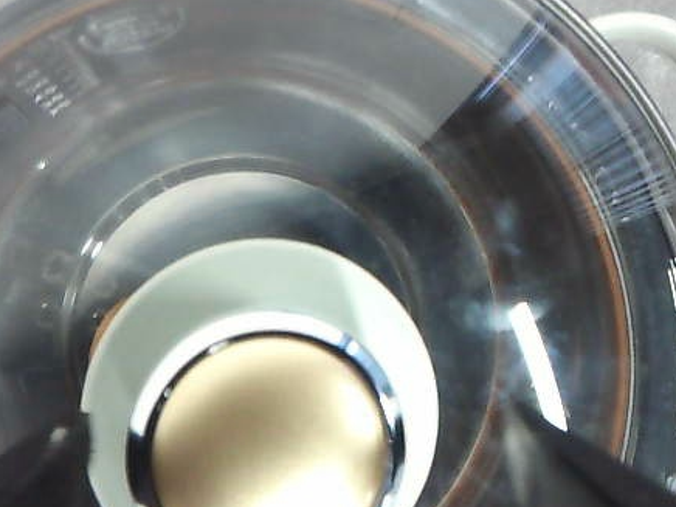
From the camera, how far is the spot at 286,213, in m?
0.277
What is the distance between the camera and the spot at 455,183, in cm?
25.3
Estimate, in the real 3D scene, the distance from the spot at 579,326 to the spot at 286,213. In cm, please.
11.8
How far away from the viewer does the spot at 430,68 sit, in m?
0.200
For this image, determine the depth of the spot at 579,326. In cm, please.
21.2
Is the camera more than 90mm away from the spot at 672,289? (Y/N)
Y
